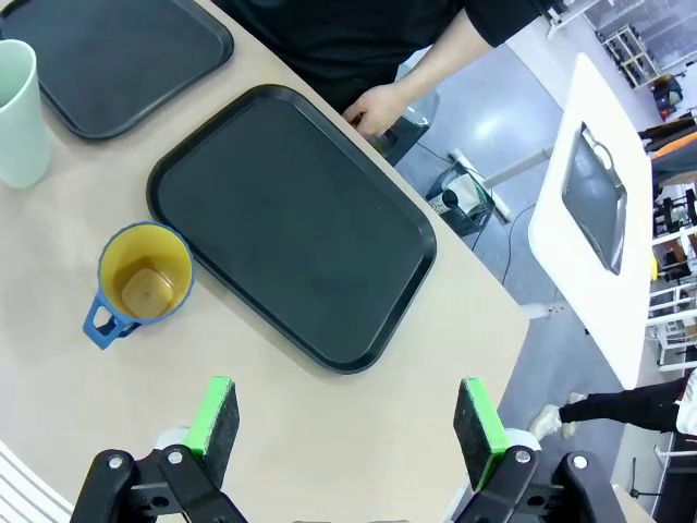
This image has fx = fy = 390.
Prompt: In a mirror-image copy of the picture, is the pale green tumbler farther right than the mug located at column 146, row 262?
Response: yes

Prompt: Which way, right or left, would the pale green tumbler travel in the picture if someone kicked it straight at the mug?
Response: right

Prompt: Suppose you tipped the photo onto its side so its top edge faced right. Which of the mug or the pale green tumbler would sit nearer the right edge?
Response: the pale green tumbler

